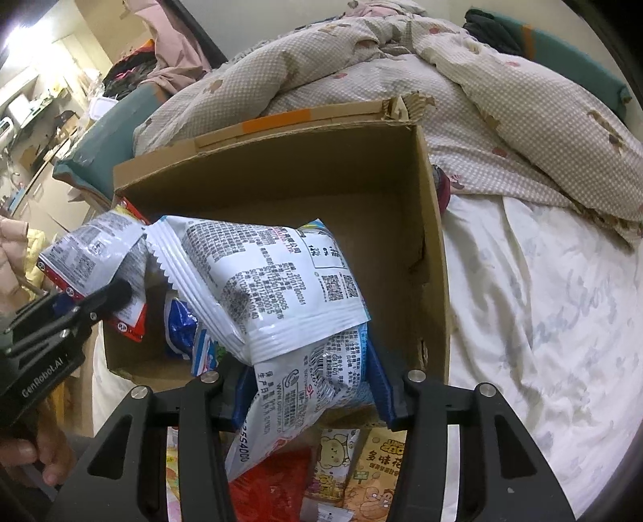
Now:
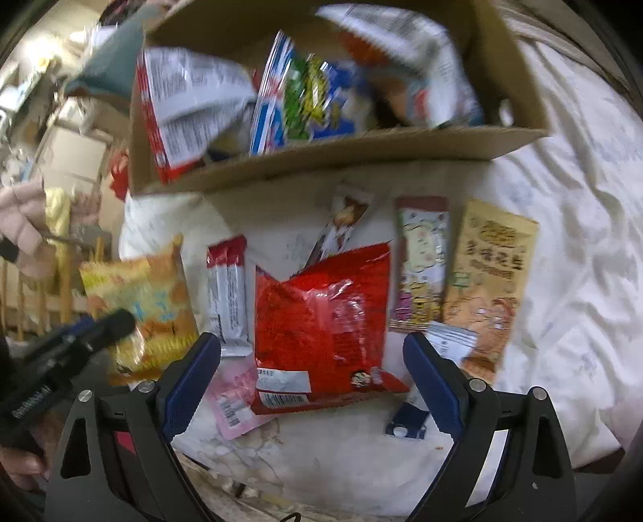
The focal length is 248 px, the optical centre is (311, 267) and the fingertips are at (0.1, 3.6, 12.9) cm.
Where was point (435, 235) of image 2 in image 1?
[344, 446]
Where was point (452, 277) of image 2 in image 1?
[353, 473]
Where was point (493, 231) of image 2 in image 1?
[392, 445]
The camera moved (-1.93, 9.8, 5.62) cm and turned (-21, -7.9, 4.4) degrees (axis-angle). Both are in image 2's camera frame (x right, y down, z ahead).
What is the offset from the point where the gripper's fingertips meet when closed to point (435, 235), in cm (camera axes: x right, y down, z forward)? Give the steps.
Same point in image 1: (344, 446)
Lens distortion: too large to triangulate
Estimated depth ≈ 14.8 cm
Right of the camera ≈ 8.1 cm
Down from the camera ≈ -2.1 cm
From the fingertips = (right, down, depth) - fingertips = (8.1, -2.1, 14.8) - (0.1, 3.6, 12.9) = (8.0, -5.7, 1.9) cm
Would closing now pinch that exact spot? no
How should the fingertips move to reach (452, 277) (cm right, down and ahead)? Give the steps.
Same point in image 1: (353, 473)
Lens distortion: too large to triangulate
Estimated depth ≈ 13.9 cm
Right of the camera ≈ 8.9 cm
Down from the camera ≈ 0.7 cm
From the fingertips = (right, down, depth) - fingertips = (8.9, 0.7, 13.9) - (0.1, 3.6, 12.9) = (8.8, -2.9, 1.0) cm
Would closing now pinch that exact spot? no
